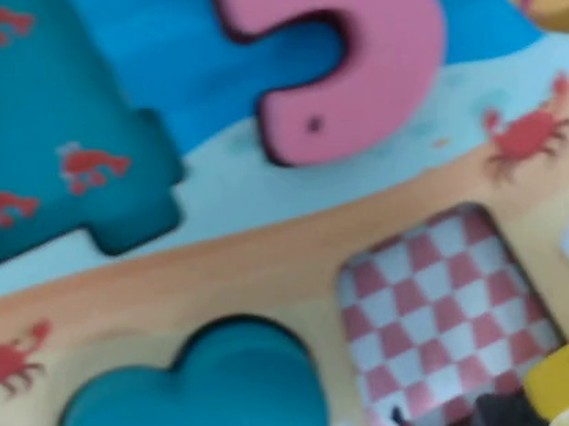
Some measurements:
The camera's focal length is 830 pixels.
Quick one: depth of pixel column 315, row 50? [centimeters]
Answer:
10.8
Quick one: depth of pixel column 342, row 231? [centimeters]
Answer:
11.5
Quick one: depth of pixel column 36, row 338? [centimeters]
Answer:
11.1
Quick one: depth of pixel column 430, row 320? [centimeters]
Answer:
12.5
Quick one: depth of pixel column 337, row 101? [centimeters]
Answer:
10.4
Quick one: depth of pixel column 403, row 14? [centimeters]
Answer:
10.3
